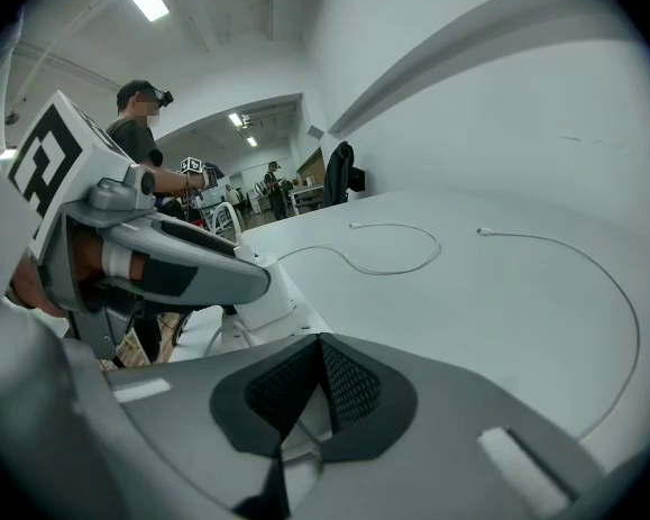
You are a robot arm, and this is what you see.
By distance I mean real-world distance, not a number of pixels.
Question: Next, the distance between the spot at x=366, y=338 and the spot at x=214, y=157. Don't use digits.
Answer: Six thousand one hundred forty-five millimetres.

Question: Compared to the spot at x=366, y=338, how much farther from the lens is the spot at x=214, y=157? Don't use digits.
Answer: Three thousand nine hundred seventy-two millimetres.

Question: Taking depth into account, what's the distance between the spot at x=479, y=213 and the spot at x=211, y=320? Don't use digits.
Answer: Six hundred two millimetres.

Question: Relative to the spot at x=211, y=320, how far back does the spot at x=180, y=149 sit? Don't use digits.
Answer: Three thousand thirty-seven millimetres.

